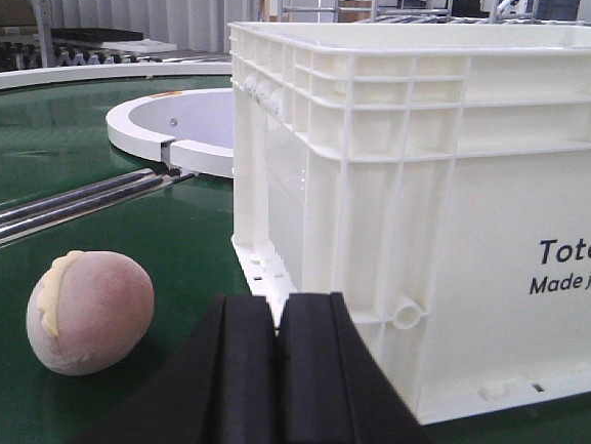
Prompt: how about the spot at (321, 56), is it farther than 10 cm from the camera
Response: Yes.

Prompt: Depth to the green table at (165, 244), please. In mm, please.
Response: 529 mm.

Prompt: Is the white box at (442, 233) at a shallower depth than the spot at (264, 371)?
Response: No.

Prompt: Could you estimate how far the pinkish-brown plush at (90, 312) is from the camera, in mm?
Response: 314 mm from the camera.

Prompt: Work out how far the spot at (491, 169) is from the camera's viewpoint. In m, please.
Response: Its depth is about 0.255 m.

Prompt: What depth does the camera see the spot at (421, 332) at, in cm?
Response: I'd estimate 28.5 cm.

